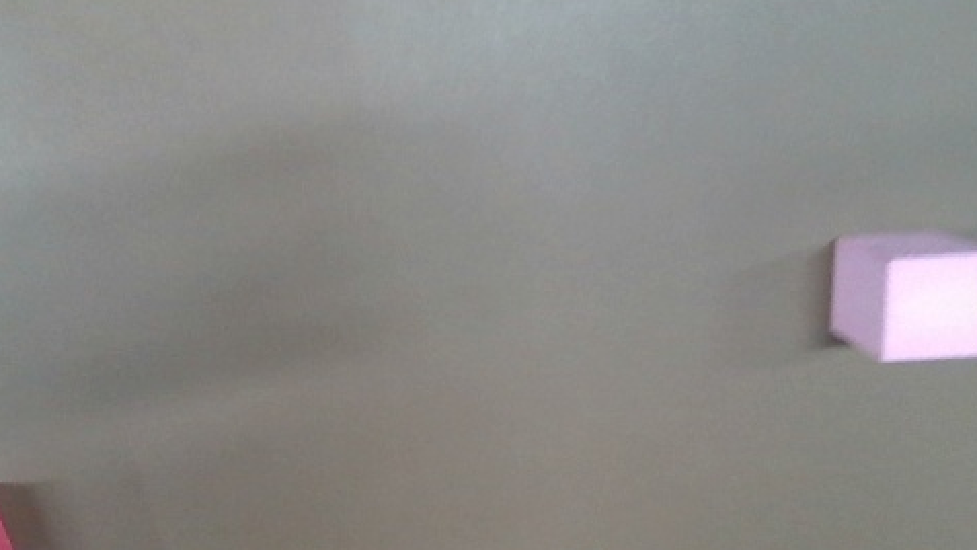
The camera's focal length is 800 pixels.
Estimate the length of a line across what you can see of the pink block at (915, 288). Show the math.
True size ≈ 7.9 cm
Edges: (915, 232), (915, 360)
Size in the image = 360 - 232 = 128 px
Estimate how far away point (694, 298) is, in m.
0.51
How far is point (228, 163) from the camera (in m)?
0.49
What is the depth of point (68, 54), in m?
0.48
